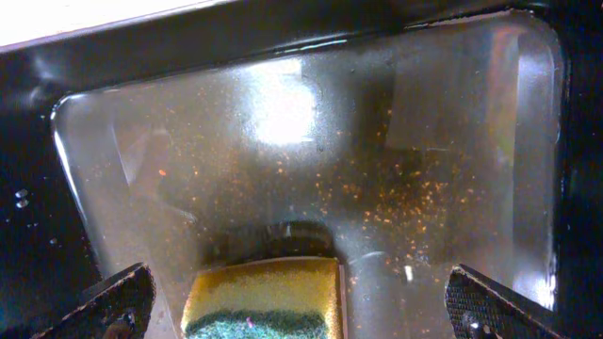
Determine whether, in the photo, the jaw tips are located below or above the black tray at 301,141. below
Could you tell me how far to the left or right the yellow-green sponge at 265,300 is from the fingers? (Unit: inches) 0.4 to the left
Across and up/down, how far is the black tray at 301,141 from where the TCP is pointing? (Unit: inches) 0.0 to the right; 1.4 up
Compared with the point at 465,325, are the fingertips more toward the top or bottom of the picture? top
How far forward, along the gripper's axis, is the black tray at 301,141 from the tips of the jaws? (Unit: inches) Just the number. 1.1
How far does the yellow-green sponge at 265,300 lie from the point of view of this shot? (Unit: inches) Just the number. 3.9
